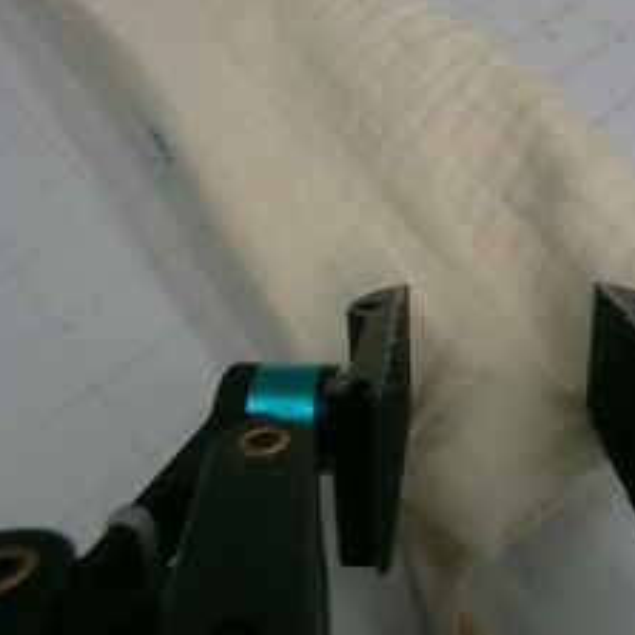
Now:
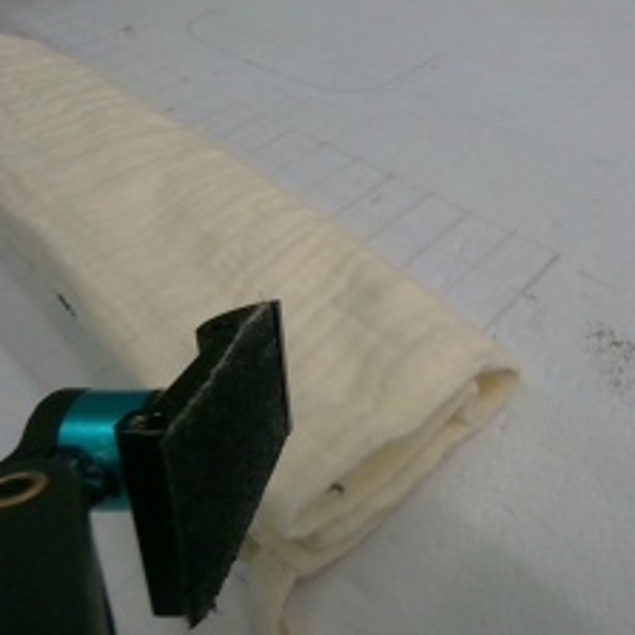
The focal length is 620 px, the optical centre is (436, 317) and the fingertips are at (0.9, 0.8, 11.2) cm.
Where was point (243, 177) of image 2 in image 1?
out of view
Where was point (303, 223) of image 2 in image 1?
[460, 58]
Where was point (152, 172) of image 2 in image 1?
out of view
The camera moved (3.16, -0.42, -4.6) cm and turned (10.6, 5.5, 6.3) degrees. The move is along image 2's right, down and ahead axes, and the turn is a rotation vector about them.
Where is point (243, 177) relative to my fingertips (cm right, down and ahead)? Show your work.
In image 1: out of view, so can't triangulate
Estimated depth ≈ 20.5 cm
Right of the camera = (x - centre x) · depth / focal length = (243 - 436) · 20.5 / 620 = -6.4 cm
Down from the camera = (y - centre y) · depth / focal length = (177 - 317) · 20.5 / 620 = -4.6 cm
From the fingertips = (right, down, depth) - fingertips = (-6.4, -4.6, 20.5) - (0.9, 0.8, 11.2) = (-7.3, -5.4, 9.3) cm
Between the fingers? no
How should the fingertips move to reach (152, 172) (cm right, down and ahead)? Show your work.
In image 1: out of view, so can't triangulate
Estimated depth ≈ 20.8 cm
Right of the camera = (x - centre x) · depth / focal length = (152 - 436) · 20.8 / 620 = -9.5 cm
Down from the camera = (y - centre y) · depth / focal length = (172 - 317) · 20.8 / 620 = -4.9 cm
From the fingertips = (right, down, depth) - fingertips = (-9.5, -4.9, 20.8) - (0.9, 0.8, 11.2) = (-10.4, -5.7, 9.6) cm
Between the fingers? no
